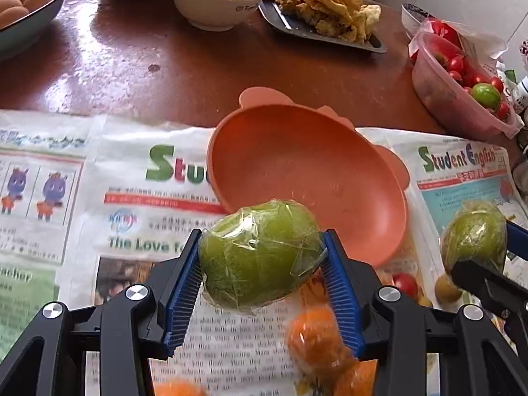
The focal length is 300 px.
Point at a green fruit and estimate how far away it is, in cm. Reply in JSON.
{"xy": [265, 249], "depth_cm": 9.4}
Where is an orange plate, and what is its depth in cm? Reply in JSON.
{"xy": [276, 148], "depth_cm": 23.7}
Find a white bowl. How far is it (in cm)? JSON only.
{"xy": [204, 12], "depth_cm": 29.1}
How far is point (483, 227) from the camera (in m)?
0.119
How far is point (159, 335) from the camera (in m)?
0.065
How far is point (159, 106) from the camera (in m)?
0.240
